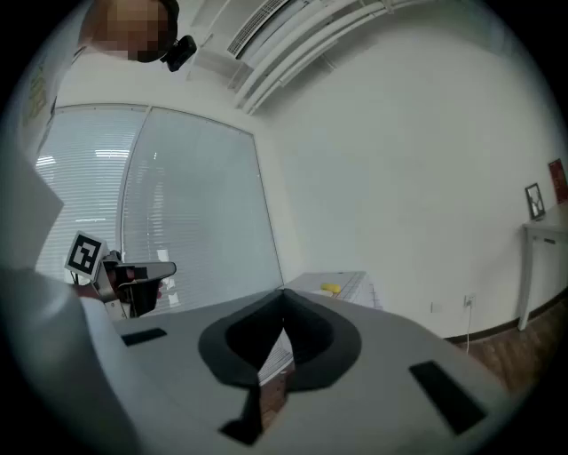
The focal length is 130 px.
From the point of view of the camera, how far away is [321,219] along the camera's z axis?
44.76 inches

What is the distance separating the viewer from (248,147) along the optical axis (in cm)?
125.9

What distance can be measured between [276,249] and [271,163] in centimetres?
90.7

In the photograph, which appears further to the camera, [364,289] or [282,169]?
[282,169]

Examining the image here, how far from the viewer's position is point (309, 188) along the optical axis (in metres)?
1.206

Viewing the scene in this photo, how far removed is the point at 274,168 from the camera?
1397 mm

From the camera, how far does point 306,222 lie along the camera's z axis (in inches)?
49.41

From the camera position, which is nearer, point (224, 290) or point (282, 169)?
point (224, 290)

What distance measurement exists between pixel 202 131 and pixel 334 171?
1200 millimetres

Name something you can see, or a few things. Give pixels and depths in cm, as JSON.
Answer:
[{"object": "cob", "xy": [330, 289], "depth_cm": 74.4}]

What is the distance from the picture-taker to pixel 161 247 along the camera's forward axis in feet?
2.029

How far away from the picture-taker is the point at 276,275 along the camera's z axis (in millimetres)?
1100

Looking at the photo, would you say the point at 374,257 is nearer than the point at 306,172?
Yes

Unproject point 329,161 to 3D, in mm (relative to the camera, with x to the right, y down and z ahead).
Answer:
(379, -541, 1035)

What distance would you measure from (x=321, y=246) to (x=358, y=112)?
1172 millimetres

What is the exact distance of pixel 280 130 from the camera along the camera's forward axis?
4.689 feet

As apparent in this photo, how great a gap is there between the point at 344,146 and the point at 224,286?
1.372 metres

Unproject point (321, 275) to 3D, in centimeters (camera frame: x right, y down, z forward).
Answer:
(32.1, 42.8, 110.0)
